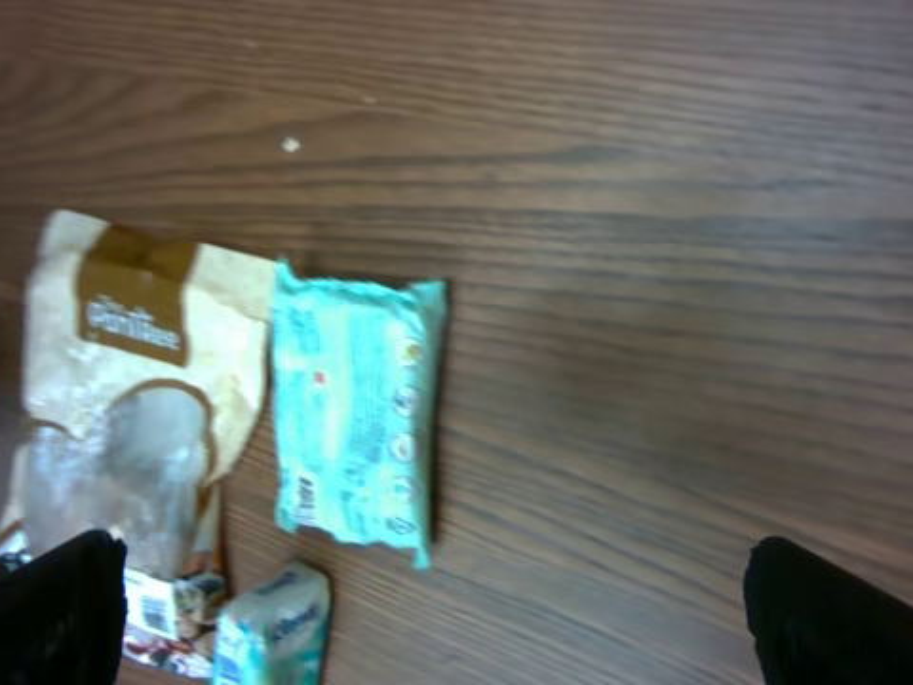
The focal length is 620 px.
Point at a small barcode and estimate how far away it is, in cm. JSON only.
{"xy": [155, 606], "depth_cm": 30.5}
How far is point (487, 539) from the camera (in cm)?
27.0
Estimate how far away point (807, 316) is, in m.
0.217
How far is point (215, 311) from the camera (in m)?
0.283
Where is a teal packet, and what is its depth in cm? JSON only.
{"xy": [356, 330], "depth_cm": 24.9}
